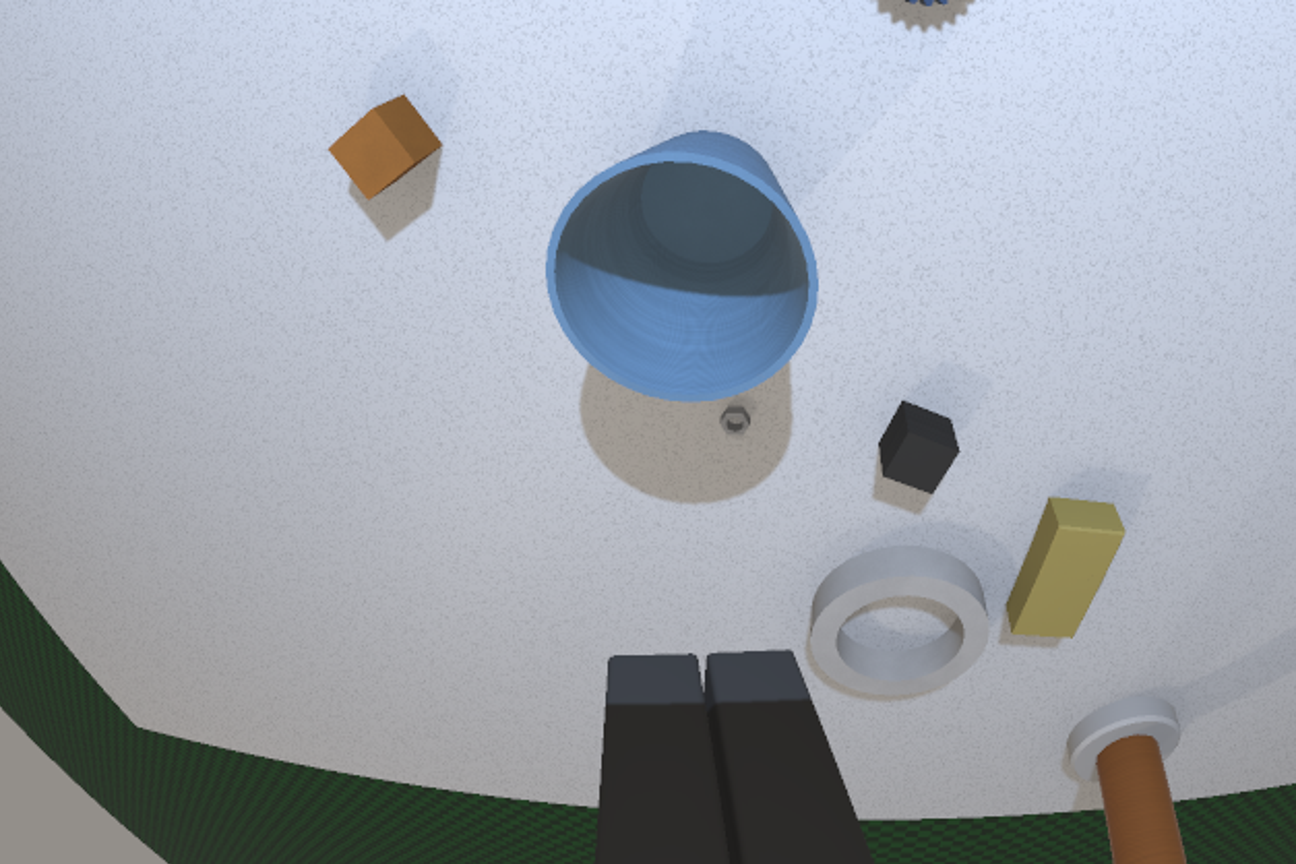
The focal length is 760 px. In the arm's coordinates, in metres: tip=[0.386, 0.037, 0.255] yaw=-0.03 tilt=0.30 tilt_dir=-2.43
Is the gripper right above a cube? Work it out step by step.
Cube: pixel (918, 447)
Spot straight below the gripper: (765, 182)
Gap right in the picture ≈ 0.081 m
Gap up in the picture ≈ -0.121 m
Picture right, in the arm's axes = (cos(yaw), sin(yaw)) = (cos(-0.03), sin(-0.03)) = (1.000, -0.030)
Picture up, in the arm's axes = (-sin(yaw), cos(yaw)) = (0.030, 1.000)
Move = gap right × picture right + gap up × picture up = 0.081 × (1.000, -0.030) + (-0.121) × (0.030, 1.000) = (0.077, -0.123) m
Target = tip + move = (0.386, 0.037) + (0.077, -0.123) = (0.463, -0.086) m
Length of the move = √(0.077² + (-0.123)²) = 0.145 m
Lined up (within 0.02 m)? 0.145 ≥ 0.02, so no
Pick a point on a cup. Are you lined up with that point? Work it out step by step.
Cup: pixel (683, 269)
Spot straight below the gripper: (765, 182)
Gap right in the picture ≈ -0.032 m
Gap up in the picture ≈ -0.053 m
Picture right, in the arm's axes = (cos(yaw), sin(yaw)) = (cos(-0.03), sin(-0.03)) = (1.000, -0.030)
Picture up, in the arm's axes = (-sin(yaw), cos(yaw)) = (0.030, 1.000)
Move = gap right × picture right + gap up × picture up = -0.032 × (1.000, -0.030) + (-0.053) × (0.030, 1.000) = (-0.034, -0.052) m
Target = tip + move = (0.386, 0.037) + (-0.034, -0.052) = (0.352, -0.015) m
Length of the move = √((-0.034)² + (-0.052)²) = 0.062 m
Lined up (within 0.02 m)? 0.062 ≥ 0.02, so no
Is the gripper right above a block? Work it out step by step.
Block: pixel (385, 145)
Spot straight below the gripper: (765, 182)
Gap right in the picture ≈ -0.155 m
Gap up in the picture ≈ 0.005 m
Picture right, in the arm's axes = (cos(yaw), sin(yaw)) = (cos(-0.03), sin(-0.03)) = (1.000, -0.030)
Picture up, in the arm's axes = (-sin(yaw), cos(yaw)) = (0.030, 1.000)
Move = gap right × picture right + gap up × picture up = -0.155 × (1.000, -0.030) + 0.005 × (0.030, 1.000) = (-0.155, 0.010) m
Target = tip + move = (0.386, 0.037) + (-0.155, 0.010) = (0.231, 0.047) m
Length of the move = √((-0.155)² + 0.010²) = 0.155 m
Lined up (within 0.02 m)? 0.155 ≥ 0.02, so no
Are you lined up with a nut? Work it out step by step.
Nut: pixel (734, 414)
Spot straight below the gripper: (765, 182)
Gap right in the picture ≈ -0.005 m
Gap up in the picture ≈ -0.128 m
Picture right, in the arm's axes = (cos(yaw), sin(yaw)) = (cos(-0.03), sin(-0.03)) = (1.000, -0.030)
Picture up, in the arm's axes = (-sin(yaw), cos(yaw)) = (0.030, 1.000)
Move = gap right × picture right + gap up × picture up = -0.005 × (1.000, -0.030) + (-0.128) × (0.030, 1.000) = (-0.009, -0.128) m
Target = tip + move = (0.386, 0.037) + (-0.009, -0.128) = (0.377, -0.091) m
Length of the move = √((-0.009)² + (-0.128)²) = 0.128 m
Lined up (within 0.02 m)? 0.128 ≥ 0.02, so no
